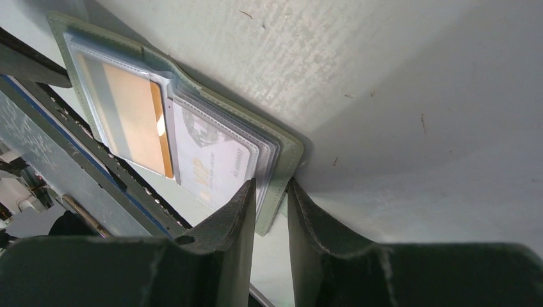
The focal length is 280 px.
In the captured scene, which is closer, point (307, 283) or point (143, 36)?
point (307, 283)

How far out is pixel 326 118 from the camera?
0.112 metres

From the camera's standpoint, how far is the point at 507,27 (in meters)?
0.067

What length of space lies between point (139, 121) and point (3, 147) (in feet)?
2.605

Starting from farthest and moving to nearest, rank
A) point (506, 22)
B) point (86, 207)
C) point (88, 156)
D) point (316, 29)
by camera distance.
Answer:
point (86, 207)
point (88, 156)
point (316, 29)
point (506, 22)

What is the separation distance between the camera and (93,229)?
625mm

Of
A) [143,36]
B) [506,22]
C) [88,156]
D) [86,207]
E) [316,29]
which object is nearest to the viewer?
[506,22]

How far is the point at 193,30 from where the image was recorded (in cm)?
12.2

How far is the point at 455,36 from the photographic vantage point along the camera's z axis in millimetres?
73

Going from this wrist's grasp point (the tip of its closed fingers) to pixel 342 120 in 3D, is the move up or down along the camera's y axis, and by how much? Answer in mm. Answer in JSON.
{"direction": "up", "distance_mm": 30}

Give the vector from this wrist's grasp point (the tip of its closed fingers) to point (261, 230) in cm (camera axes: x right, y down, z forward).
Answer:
(-0.7, 3.5, 3.7)

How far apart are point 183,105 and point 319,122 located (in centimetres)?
6.9

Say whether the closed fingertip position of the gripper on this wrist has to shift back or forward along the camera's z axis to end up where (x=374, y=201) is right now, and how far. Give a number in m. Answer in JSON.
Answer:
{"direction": "back", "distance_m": 0.024}

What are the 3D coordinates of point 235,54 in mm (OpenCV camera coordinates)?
(-16, -42, 118)

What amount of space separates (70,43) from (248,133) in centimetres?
11.6

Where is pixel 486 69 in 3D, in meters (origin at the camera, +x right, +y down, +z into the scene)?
(0.057, -0.023, 0.074)

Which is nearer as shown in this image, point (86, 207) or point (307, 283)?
point (307, 283)

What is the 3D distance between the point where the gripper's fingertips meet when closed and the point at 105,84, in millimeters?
112

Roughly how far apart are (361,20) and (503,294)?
77 mm

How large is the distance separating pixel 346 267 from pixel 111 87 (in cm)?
16.7

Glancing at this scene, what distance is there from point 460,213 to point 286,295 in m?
0.198

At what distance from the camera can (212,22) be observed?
11.4cm

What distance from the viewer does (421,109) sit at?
8.9 cm

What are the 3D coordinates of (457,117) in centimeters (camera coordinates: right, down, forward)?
(5.7, -1.1, 8.5)

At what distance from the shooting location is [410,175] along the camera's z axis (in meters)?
0.106

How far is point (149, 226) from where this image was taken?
36.1 cm

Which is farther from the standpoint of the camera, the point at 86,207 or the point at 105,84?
the point at 86,207
